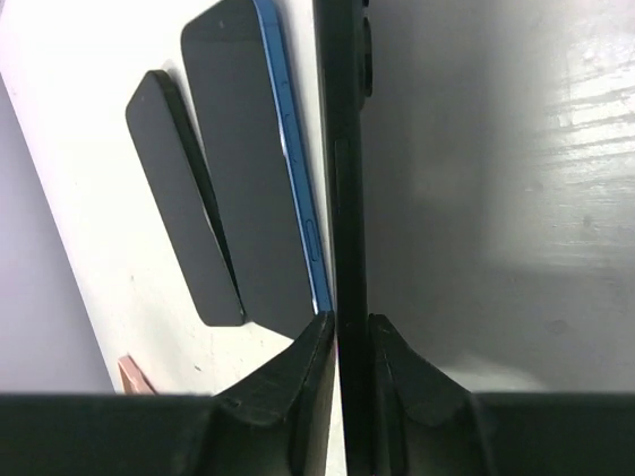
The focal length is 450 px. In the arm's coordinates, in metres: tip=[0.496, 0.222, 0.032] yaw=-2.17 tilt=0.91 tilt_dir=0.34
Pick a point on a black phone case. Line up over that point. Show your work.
Black phone case: at (222, 48)
Where the gripper would land: (391, 303)
Error right in the picture ≈ -0.084 m
Error up in the picture ≈ 0.088 m
Picture right, in the arm's axes = (cos(yaw), sin(yaw)) = (cos(-2.17), sin(-2.17)) = (-0.564, -0.826)
Picture up, in the arm's axes = (-sin(yaw), cos(yaw)) = (0.826, -0.564)
Move = error right × picture right + error up × picture up = -0.084 × (-0.564, -0.826) + 0.088 × (0.826, -0.564) = (0.120, 0.020) m
Target = tip + move = (0.496, 0.222) + (0.120, 0.020) = (0.616, 0.242) m
Distance to move = √(0.120² + 0.020²) = 0.122 m
Already lined up (within 0.02 m)? 0.122 ≥ 0.02, so no
